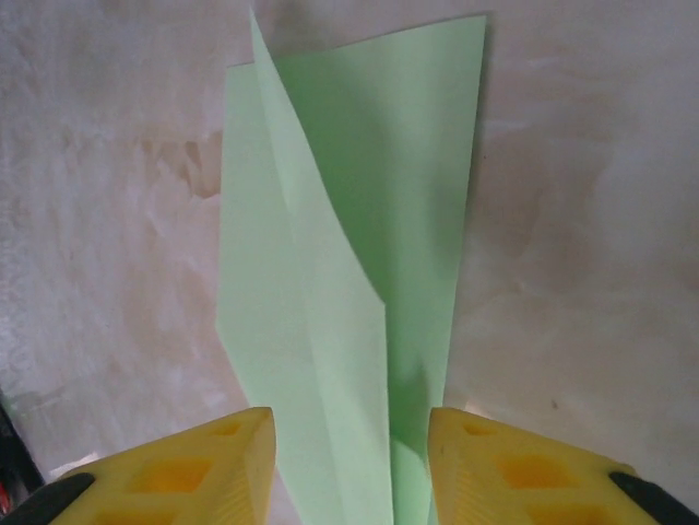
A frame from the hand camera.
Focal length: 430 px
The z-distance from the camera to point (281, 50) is one hundred thirty-three millimetres.
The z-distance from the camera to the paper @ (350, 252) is one hundred twenty-two millimetres.
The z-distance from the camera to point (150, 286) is one hundred ninety-seven millimetres.
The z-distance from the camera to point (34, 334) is three hundred fourteen millimetres.
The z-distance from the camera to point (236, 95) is one hundred forty-eight millimetres.
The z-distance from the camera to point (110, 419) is two hundred forty millimetres.
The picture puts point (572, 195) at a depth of eighty-six millimetres.
